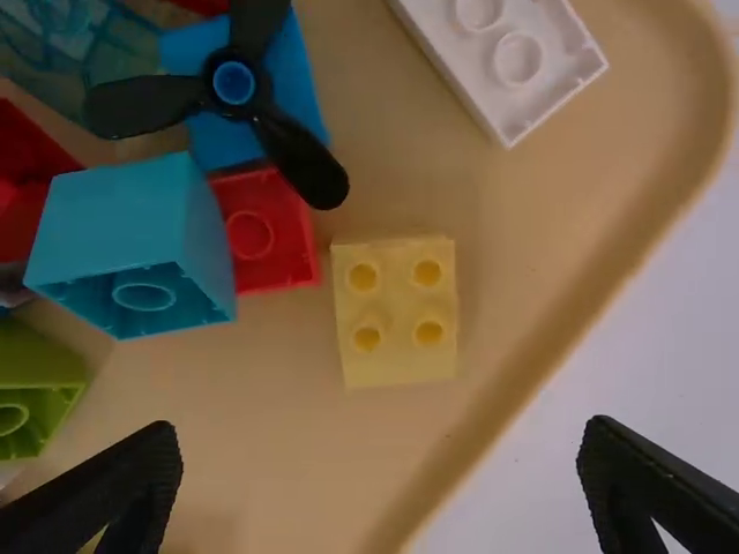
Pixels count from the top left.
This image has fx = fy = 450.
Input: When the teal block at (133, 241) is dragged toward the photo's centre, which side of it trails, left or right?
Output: Left
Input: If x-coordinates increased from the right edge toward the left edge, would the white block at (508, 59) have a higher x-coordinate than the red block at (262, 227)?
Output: No
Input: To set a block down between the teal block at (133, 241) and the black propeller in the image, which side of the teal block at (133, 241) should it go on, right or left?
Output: Right
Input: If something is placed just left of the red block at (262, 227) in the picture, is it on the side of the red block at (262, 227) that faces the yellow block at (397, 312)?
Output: No
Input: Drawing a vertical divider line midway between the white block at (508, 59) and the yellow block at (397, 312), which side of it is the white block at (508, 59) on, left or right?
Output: Right
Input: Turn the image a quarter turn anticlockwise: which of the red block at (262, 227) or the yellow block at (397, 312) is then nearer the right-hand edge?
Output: The yellow block
